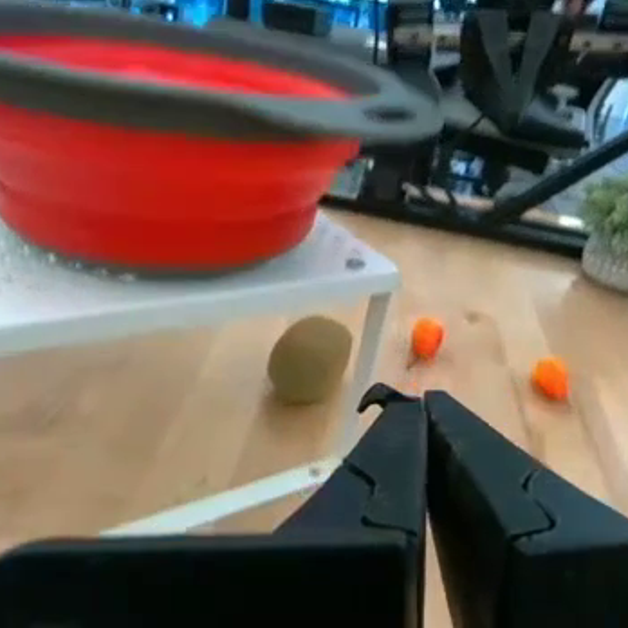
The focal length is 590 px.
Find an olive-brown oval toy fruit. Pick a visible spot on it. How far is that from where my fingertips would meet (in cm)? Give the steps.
Where the fingertips would meet: pixel (417, 410), depth: about 11.0 cm
Olive-brown oval toy fruit: pixel (313, 347), depth: about 38.6 cm
Ahead = object depth - fingertip depth = 38.6 - 11.0 = 27.6 cm
Right of the fingertips: about -4.3 cm
Down from the fingertips: about 0.6 cm
Distance = sqrt(ahead^2 + right^2 + down^2) = sqrt(27.6^2 + (-4.3)^2 + 0.6^2) = 27.9 cm
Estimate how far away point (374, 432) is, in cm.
8.7
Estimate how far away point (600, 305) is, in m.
0.636
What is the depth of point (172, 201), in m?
0.199
